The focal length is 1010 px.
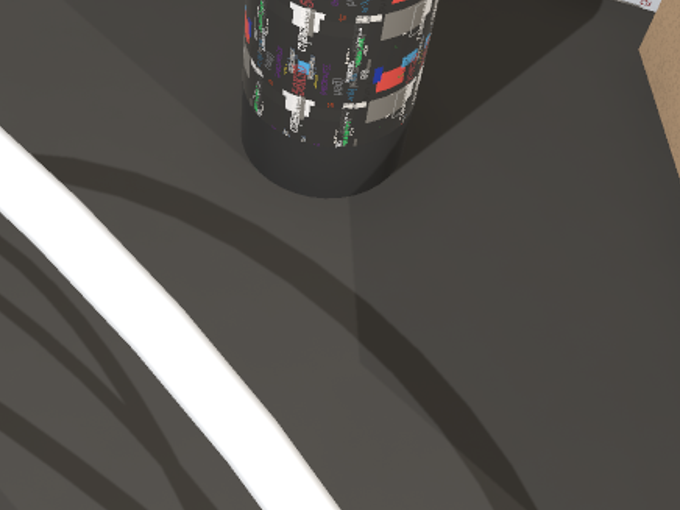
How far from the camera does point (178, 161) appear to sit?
518 millimetres

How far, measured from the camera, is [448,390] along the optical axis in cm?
45.8

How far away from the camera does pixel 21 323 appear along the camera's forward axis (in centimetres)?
45.4

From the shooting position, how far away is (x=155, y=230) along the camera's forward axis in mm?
492

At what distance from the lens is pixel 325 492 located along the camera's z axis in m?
0.206

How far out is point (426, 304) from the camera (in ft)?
1.587

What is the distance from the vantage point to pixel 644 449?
0.452 m

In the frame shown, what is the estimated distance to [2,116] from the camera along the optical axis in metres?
0.524
